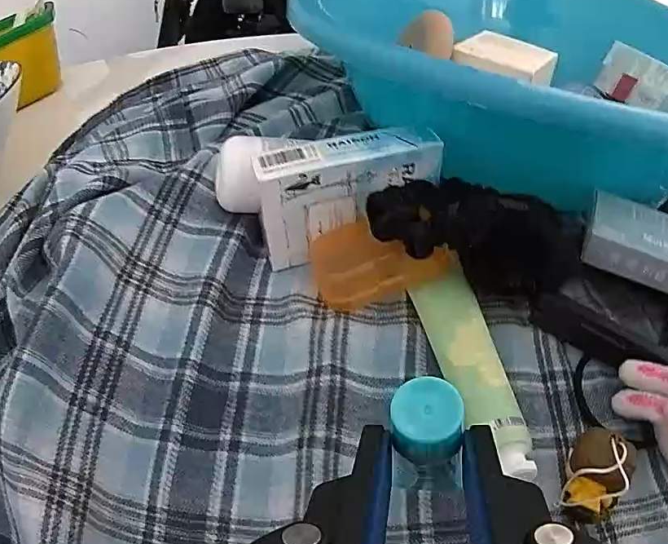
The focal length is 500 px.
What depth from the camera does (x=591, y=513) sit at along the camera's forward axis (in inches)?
5.73

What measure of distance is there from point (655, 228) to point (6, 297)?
0.308m

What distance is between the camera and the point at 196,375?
20.2cm

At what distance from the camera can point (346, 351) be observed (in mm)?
207

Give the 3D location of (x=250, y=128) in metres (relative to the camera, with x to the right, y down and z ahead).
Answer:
(-0.057, -0.094, 0.318)

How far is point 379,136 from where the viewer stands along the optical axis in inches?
9.08

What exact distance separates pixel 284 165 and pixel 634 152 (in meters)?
0.165

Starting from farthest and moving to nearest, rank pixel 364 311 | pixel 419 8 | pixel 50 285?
pixel 419 8, pixel 364 311, pixel 50 285

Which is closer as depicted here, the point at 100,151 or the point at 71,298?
the point at 71,298

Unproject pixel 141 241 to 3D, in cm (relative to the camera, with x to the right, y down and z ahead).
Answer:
(-9.5, -1.6, 23.2)

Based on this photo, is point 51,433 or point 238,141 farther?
point 238,141

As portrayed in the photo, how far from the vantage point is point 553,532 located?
7.0 centimetres

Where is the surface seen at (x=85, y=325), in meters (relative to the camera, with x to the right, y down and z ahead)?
(-0.106, 0.020, 0.192)

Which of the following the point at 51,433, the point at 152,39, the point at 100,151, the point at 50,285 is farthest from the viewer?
the point at 152,39

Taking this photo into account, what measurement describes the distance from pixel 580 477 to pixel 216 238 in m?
0.196

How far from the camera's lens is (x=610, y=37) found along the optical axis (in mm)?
369

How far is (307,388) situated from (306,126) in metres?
0.184

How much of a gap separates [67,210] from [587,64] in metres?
0.417

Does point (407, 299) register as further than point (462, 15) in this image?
No

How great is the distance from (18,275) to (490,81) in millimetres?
223

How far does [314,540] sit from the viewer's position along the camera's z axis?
76 mm

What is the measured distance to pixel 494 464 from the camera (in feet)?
0.314

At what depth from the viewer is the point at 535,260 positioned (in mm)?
199
